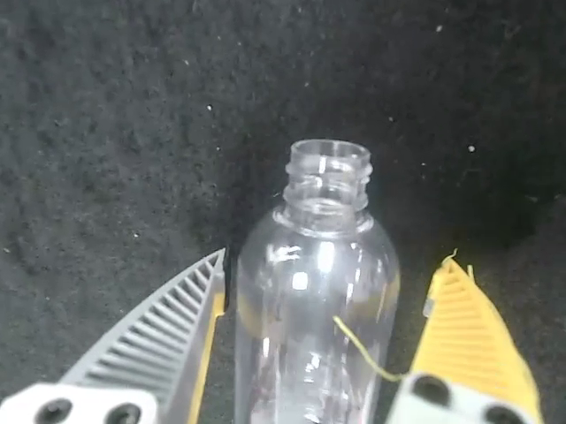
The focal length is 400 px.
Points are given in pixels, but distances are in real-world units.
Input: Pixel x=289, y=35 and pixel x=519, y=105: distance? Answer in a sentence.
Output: Pixel x=519, y=105 lies at a distance from pixel x=289, y=35 of about 6.2 cm.
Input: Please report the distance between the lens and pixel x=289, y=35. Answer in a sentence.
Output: The depth at pixel x=289, y=35 is 10.3 cm.
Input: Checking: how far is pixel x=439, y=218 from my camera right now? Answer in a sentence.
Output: Pixel x=439, y=218 sits 11.7 cm from the camera.
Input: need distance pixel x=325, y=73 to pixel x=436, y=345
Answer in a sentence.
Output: Going straight from pixel x=325, y=73 to pixel x=436, y=345 covers 7.2 cm.
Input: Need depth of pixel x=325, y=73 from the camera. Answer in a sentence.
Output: In camera coordinates, pixel x=325, y=73 has a depth of 10.6 cm.
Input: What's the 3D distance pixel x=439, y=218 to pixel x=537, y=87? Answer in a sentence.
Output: A string stretched from pixel x=439, y=218 to pixel x=537, y=87 would measure 4.2 cm.
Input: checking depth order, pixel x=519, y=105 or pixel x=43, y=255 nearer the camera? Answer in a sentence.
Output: Out of pixel x=519, y=105 and pixel x=43, y=255, closest to the camera is pixel x=519, y=105.
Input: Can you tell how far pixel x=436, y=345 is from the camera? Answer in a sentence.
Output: The distance from the camera to pixel x=436, y=345 comes out to 9.1 cm.
